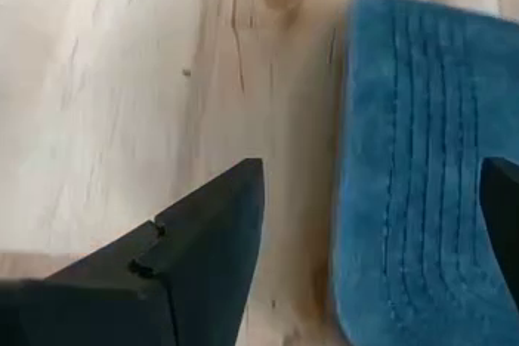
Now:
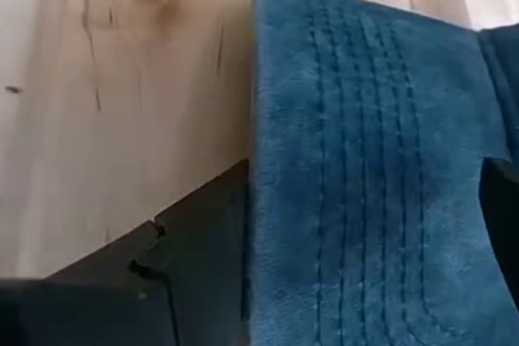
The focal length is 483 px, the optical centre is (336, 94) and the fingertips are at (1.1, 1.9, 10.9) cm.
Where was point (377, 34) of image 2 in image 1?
[450, 37]
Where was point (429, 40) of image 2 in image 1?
[500, 42]
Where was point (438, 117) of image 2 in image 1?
[497, 108]
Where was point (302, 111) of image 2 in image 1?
[380, 97]
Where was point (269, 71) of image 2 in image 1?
[356, 66]
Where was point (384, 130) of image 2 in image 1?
[447, 115]
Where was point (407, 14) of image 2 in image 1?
[484, 18]
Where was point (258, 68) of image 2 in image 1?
[348, 63]
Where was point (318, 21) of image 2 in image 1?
[399, 26]
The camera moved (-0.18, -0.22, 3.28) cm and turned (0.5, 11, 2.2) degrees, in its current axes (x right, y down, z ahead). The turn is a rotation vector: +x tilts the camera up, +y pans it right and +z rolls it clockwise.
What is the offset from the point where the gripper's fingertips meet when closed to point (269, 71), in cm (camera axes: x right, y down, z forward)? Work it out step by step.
Same point in image 1: (356, 66)
Lens distortion: small
With the camera's turn undone = (356, 66) rotated by (-0.5, -11, -2.2) degrees = (262, 71)
Parallax in x = 262 - 269 = -7 px, too small to triangulate
Estimated depth ≈ 11.3 cm
Right of the camera = (x - centre x) · depth / focal length = (269 - 336) · 11.3 / 483 = -1.6 cm
Down from the camera = (y - centre y) · depth / focal length = (71 - 94) · 11.3 / 483 = -0.5 cm
Offset = (right, down, depth) - fingertips = (-1.6, -0.5, 11.3) - (1.1, 1.9, 10.9) = (-2.7, -2.4, 0.4) cm
Between the fingers? no
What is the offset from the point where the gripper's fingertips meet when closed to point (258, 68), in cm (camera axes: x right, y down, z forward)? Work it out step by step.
Same point in image 1: (348, 63)
Lens distortion: small
With the camera's turn undone = (348, 63) rotated by (-0.5, -11, -2.2) degrees = (253, 68)
Parallax in x = 253 - 258 = -5 px, too small to triangulate
Estimated depth ≈ 11.4 cm
Right of the camera = (x - centre x) · depth / focal length = (258 - 336) · 11.4 / 483 = -1.8 cm
Down from the camera = (y - centre y) · depth / focal length = (68 - 94) · 11.4 / 483 = -0.6 cm
Offset = (right, down, depth) - fingertips = (-1.8, -0.6, 11.4) - (1.1, 1.9, 10.9) = (-2.9, -2.5, 0.5) cm
Between the fingers? no
